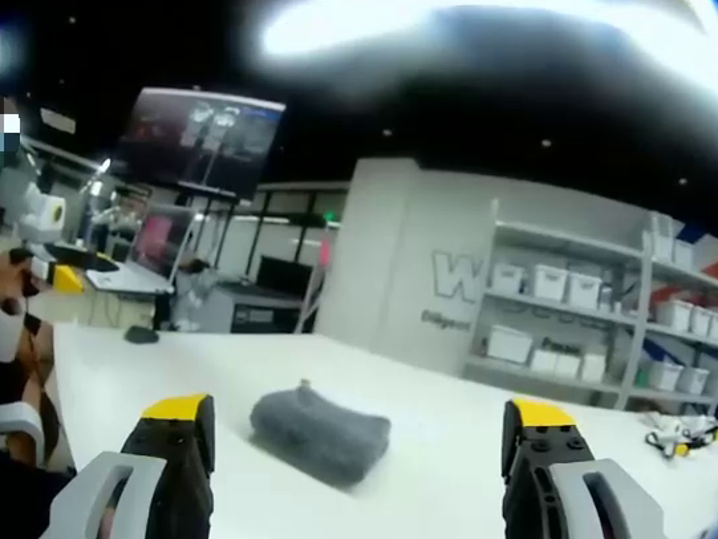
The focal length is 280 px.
What distance is there between point <284, 311> and point <297, 203> (m)?
Answer:
~2.09 m
For the log: distance between point <434, 287> and point <542, 194> (m)?
Answer:
~1.57 m
Please report the distance between the lens and point <297, 203>. Answer in m.
Answer:
Looks like 4.28 m.
Between point <434, 287> and point <428, 77>, which is at greater depth?
Answer:
My answer is point <434, 287>.
